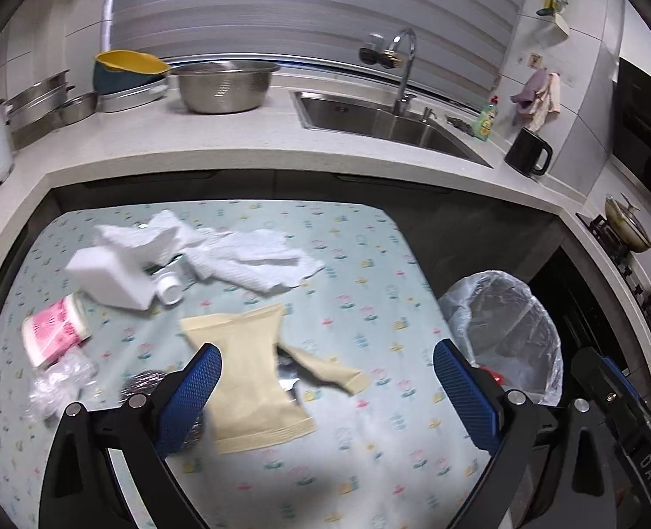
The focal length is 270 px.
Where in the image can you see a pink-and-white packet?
(54, 331)

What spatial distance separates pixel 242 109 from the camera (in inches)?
20.80

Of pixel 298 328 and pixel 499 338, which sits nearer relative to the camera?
pixel 298 328

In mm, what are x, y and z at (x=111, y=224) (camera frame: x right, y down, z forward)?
(-347, -65, 329)

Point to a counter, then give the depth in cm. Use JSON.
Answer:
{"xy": [236, 135], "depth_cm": 43.7}

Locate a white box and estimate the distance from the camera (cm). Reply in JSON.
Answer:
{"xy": [106, 279], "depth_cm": 18.7}

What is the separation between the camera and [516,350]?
41.5 cm

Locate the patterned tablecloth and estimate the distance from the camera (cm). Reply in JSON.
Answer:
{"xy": [346, 296], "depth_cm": 32.0}

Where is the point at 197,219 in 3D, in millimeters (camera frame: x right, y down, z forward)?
(-192, -68, 367)

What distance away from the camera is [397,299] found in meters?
0.331

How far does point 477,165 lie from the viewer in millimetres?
620

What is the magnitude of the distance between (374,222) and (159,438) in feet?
1.380

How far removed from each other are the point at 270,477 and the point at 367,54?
861 millimetres

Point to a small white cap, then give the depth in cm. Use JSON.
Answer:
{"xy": [169, 287], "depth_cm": 24.4}

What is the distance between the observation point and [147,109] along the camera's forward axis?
525 mm

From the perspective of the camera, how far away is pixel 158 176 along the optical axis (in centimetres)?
39.5

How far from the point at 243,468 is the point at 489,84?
60.36 inches

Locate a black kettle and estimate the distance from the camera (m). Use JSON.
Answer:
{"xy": [529, 153], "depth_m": 0.702}

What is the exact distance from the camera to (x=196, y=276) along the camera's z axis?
0.957 feet

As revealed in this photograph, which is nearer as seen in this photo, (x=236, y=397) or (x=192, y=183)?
(x=236, y=397)

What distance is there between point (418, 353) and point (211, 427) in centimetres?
23.0

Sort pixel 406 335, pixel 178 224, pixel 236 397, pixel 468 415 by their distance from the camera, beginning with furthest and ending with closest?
pixel 406 335 → pixel 178 224 → pixel 236 397 → pixel 468 415

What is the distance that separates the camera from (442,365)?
0.326ft
